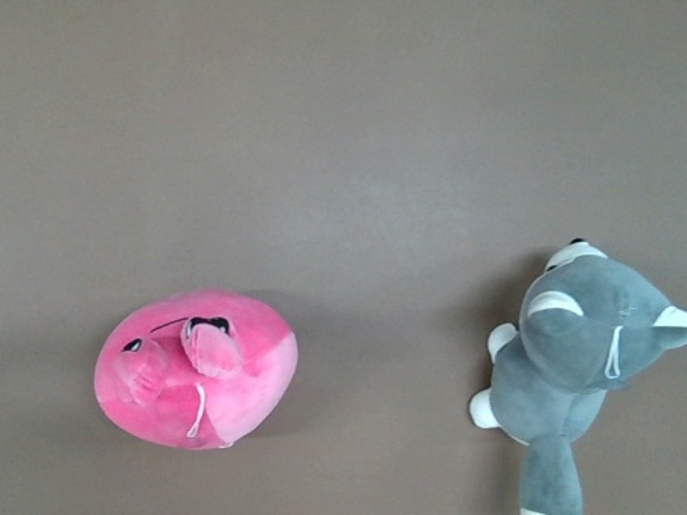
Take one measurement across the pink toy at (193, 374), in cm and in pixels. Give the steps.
Actual size ≈ 14.7 cm
Edges: (175, 447), (215, 289)
Size in the image = √((215 − 175)² + (447 − 289)²) = 163 px
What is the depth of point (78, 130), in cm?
61.2
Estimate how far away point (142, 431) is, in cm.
53.1
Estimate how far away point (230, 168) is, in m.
0.612
